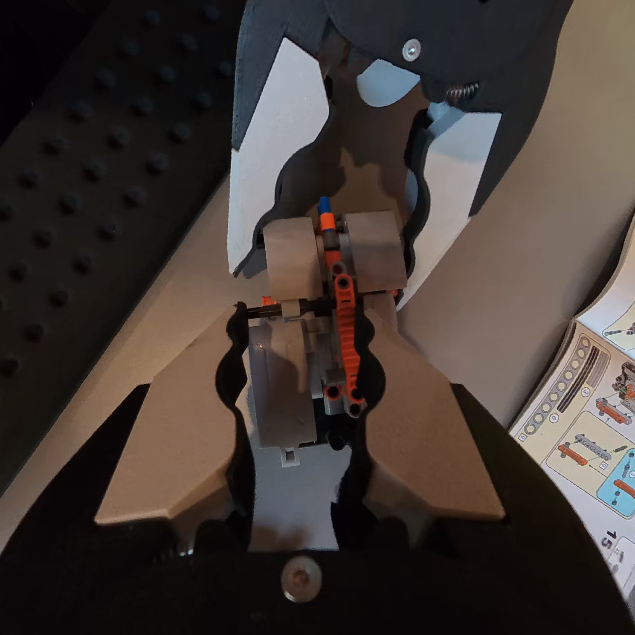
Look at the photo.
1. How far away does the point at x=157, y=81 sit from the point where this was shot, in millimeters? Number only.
192
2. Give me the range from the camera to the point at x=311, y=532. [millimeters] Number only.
198
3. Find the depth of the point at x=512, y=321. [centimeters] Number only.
22.6
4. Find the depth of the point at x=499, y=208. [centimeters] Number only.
23.3
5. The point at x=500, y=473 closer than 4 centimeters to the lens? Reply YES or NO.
NO
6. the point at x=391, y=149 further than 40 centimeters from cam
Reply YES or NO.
NO
